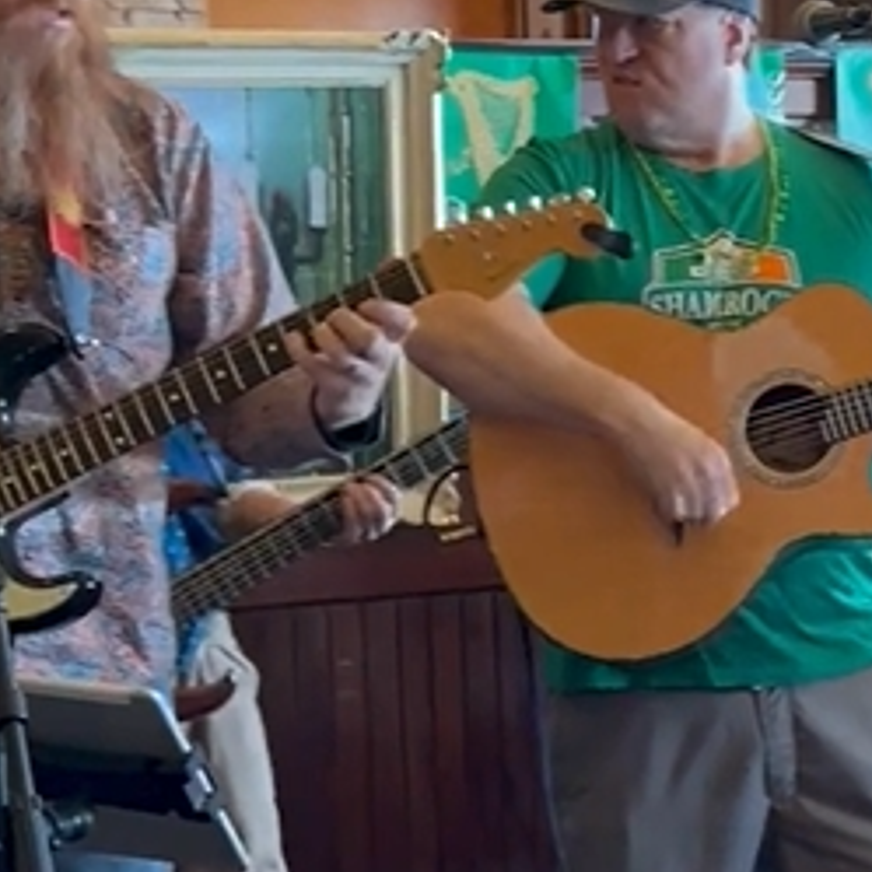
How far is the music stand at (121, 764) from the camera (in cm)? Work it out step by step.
Edges: (23, 684), (247, 863)
Physical size ~ 19.9 cm
Size in the image = sqrt((247 - 23)**2 + (863 - 684)**2) = 287 px
Focal length ~ 2610 px
Distance = focal length * physical size / size in the image = 2610 * 19.9 / 287 = 181.0 cm
